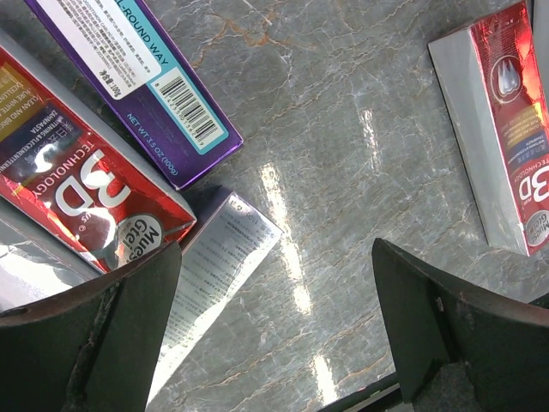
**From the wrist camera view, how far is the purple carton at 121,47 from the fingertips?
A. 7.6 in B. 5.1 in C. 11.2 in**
B.

